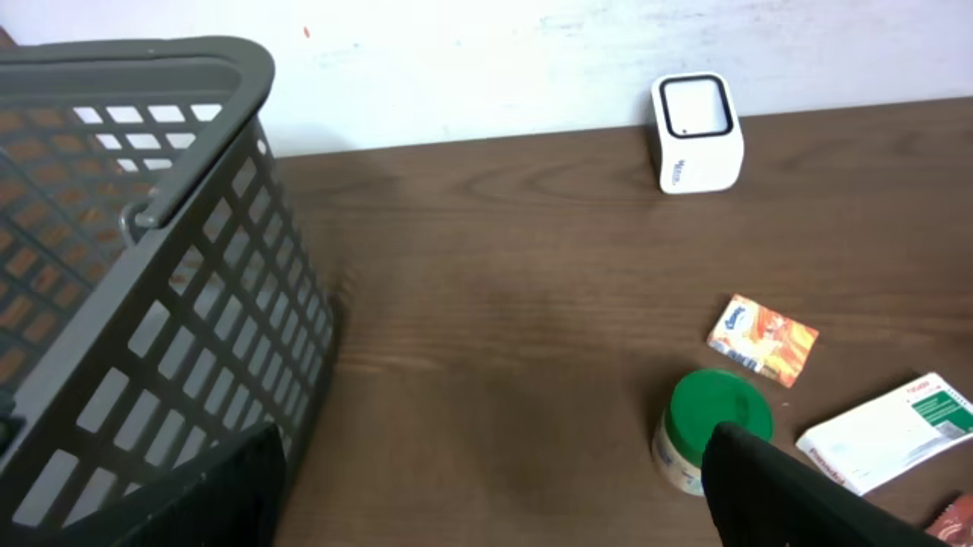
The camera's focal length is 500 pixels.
Query: Depth reading at the orange-red packet at pixel [757, 336], in cm? Use a full sentence.
Result: From where the picture was taken, the orange-red packet at pixel [757, 336] is about 41.6cm away.
Query: Is the orange-red packet at pixel [757, 336] leftwards compared to the claw?
Result: no
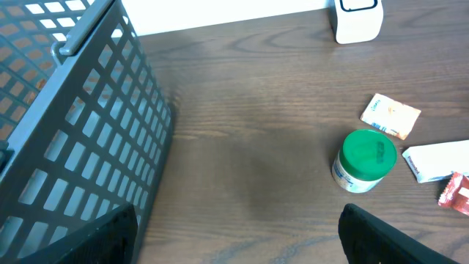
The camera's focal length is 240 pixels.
Query: Depth reading at the long white package at pixel [435, 160], in cm? Use a full sentence.
Result: From where the picture was taken, the long white package at pixel [435, 160] is about 34.5cm away.
Query: Is the long white package at pixel [435, 160] leftwards compared to the claw?
Result: no
